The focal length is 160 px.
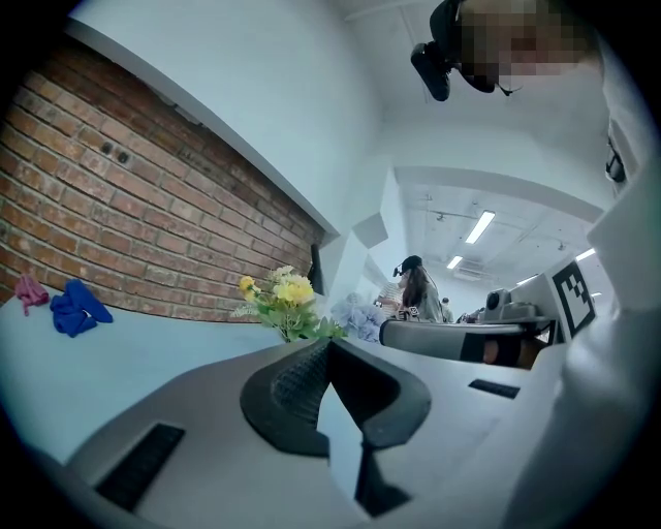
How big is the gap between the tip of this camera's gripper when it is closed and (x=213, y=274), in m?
0.633

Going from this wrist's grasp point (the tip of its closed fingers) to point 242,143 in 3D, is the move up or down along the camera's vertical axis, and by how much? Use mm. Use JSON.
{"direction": "up", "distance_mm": 456}

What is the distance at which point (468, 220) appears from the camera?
2.527 meters

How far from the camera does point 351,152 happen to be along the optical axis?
3.135 ft

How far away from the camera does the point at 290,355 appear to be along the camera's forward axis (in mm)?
78

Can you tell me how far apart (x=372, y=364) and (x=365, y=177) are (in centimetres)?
122.3

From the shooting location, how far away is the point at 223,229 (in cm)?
54.3

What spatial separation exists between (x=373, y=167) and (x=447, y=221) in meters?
2.894

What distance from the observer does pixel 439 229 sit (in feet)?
10.675

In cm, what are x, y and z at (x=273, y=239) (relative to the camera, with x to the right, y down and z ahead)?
(-28.0, -11.1, 75.7)

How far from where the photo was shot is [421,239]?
398.9 centimetres

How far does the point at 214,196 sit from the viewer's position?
1.582 feet

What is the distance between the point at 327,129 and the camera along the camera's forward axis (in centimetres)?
70.9

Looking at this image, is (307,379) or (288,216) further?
(288,216)

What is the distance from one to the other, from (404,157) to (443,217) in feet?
8.002

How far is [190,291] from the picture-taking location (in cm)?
46.7

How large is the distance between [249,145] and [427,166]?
4.001 feet

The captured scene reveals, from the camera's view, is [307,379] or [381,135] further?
[381,135]

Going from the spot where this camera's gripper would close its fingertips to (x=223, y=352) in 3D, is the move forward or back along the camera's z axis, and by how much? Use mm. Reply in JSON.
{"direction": "forward", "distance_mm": 296}

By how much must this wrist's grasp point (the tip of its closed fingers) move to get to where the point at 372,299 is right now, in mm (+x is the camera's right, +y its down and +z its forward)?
(744, 605, 2484)

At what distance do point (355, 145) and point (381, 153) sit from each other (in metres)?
0.369

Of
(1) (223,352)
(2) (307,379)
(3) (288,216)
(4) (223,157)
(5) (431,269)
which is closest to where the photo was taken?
(2) (307,379)

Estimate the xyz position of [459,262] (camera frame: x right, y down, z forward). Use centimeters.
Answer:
(416.5, 6.0, 413.5)

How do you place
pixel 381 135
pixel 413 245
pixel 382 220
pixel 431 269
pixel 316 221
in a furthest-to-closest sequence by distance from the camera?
pixel 431 269
pixel 413 245
pixel 381 135
pixel 382 220
pixel 316 221

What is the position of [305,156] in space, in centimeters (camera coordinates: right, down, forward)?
(-10.8, -48.1, 63.3)

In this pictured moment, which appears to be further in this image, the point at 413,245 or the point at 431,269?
the point at 431,269

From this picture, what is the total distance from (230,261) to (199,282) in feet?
0.494
